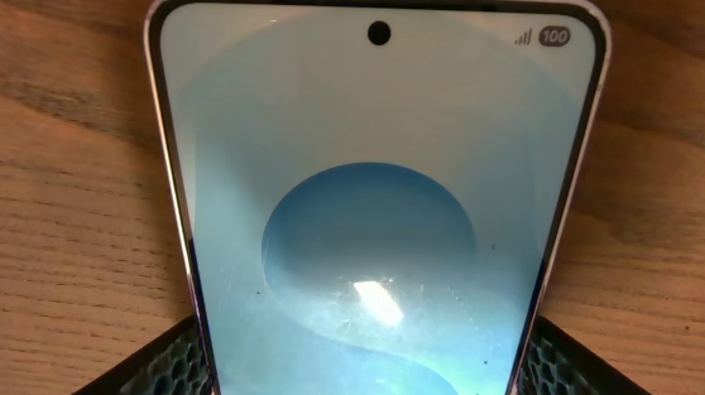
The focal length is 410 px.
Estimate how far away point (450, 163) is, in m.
0.070
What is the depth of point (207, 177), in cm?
7.1
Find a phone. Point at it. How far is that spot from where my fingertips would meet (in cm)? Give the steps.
Where the fingertips would meet: at (355, 343), depth ≈ 9.5 cm
Phone: at (374, 112), depth ≈ 6.6 cm
Forward = object depth - fingertip depth = 6.6 - 9.5 = -2.9 cm
Right of the fingertips ≈ 0.3 cm
Down from the fingertips ≈ -4.7 cm
Total distance = sqrt(forward^2 + right^2 + down^2) = sqrt((-2.9)^2 + 0.3^2 + (-4.7)^2) = 5.5 cm
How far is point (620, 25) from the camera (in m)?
0.067
